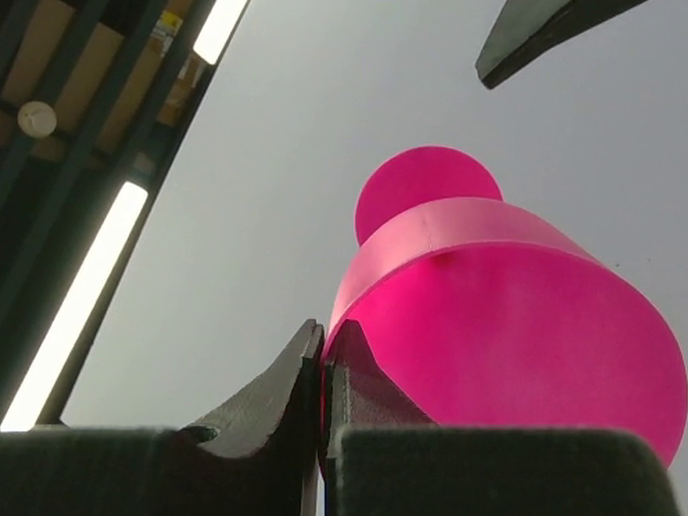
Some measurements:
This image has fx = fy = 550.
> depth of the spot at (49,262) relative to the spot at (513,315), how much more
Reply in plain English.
Subtracting the depth of the spot at (513,315) from that of the spot at (49,262) gives 1.65 m.
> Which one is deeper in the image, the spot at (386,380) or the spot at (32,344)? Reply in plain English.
Measured from the camera, the farther of the spot at (32,344) and the spot at (386,380) is the spot at (32,344).
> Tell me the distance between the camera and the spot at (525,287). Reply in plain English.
From the lens, the spot at (525,287) is about 0.18 m away.
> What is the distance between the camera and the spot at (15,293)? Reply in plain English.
In camera coordinates, the spot at (15,293) has a depth of 1.72 m.
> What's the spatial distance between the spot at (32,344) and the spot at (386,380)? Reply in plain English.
The spot at (386,380) lies at a distance from the spot at (32,344) of about 1.96 m.
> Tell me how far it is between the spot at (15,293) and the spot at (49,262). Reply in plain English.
A straight line from the spot at (15,293) to the spot at (49,262) would be 0.15 m long.
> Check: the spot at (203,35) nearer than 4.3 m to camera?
yes
